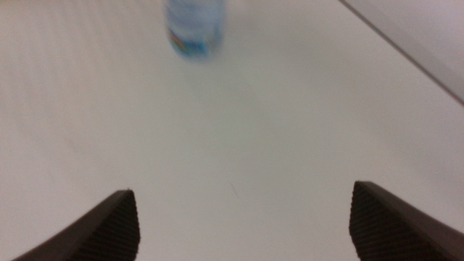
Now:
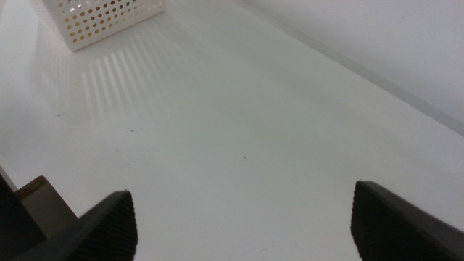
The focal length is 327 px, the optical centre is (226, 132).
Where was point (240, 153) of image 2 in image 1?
[224, 175]
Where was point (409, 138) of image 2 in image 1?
[451, 144]
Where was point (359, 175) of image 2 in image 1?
hidden
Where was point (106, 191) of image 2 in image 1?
[33, 243]
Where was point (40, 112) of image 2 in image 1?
out of view
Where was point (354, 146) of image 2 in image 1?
[380, 159]
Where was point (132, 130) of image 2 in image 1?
[64, 140]
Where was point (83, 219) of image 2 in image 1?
on the gripper
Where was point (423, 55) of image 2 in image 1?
out of view
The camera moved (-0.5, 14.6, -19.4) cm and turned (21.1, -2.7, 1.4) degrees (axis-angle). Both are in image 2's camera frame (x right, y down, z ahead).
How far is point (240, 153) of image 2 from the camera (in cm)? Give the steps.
Match in image 1: (224, 175)
Lens distortion: small
Without the rotation = (224, 175) rotated by (-21.1, 2.7, -1.4) degrees = (243, 310)
Shift in y = 310 - 153 = 157 px
Pixels from centre = 310 - 132 = 178 px
Depth = (focal length * move down - pixels from centre * move ahead) / shift = (327 * 14.6 - 178 * (-19.4)) / 157 = (4774.2 - (-3453.2)) / 157 = 8227.4 / 157 = 52.4 cm
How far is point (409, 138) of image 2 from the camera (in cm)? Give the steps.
Match in image 1: (451, 144)
Lens distortion: small
Without the rotation = (451, 144) rotated by (-21.1, 2.7, -1.4) degrees = (497, 268)
Shift in y = 268 - 138 = 130 px
Pixels from centre = 268 - 132 = 136 px
Depth = (focal length * move down - pixels from centre * move ahead) / shift = (327 * 14.6 - 136 * (-19.4)) / 130 = (4774.2 - (-2638.4)) / 130 = 7412.6 / 130 = 57.0 cm
